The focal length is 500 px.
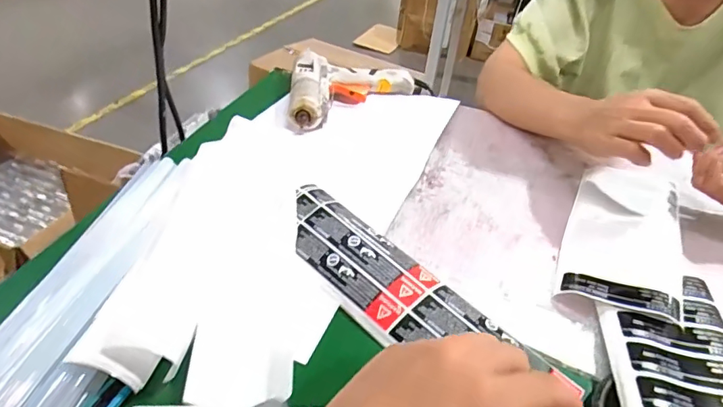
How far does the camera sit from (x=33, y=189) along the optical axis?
157.1 centimetres

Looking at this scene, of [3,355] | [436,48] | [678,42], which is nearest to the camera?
[3,355]

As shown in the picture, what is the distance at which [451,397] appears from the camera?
0.679 ft

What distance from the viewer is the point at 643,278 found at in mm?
404

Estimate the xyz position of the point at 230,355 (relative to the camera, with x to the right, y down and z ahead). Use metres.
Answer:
(-0.087, 0.101, 0.332)

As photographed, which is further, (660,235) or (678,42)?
(678,42)

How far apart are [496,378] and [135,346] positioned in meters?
0.219

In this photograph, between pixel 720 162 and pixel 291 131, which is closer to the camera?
pixel 720 162

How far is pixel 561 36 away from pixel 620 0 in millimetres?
84

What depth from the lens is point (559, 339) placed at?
371 millimetres

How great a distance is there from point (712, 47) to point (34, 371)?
2.697ft

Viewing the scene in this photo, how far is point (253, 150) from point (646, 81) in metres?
0.567

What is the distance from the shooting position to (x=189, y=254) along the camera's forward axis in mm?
393

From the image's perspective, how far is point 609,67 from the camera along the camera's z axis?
2.362ft

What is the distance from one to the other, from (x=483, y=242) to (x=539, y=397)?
217 mm

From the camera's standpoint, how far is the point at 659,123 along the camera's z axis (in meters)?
0.423

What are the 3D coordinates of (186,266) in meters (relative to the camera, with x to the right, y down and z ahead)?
(-0.133, 0.047, 0.382)

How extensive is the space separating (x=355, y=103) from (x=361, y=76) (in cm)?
5.3

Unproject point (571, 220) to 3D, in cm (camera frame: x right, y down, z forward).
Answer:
(19.7, 1.6, 47.1)

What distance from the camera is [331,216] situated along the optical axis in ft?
1.400

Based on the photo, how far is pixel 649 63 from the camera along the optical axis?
70.4 cm

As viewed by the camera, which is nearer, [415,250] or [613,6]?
[415,250]

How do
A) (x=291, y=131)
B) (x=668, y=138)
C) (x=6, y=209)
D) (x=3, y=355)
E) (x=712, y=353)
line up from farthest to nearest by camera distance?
(x=6, y=209)
(x=291, y=131)
(x=668, y=138)
(x=712, y=353)
(x=3, y=355)
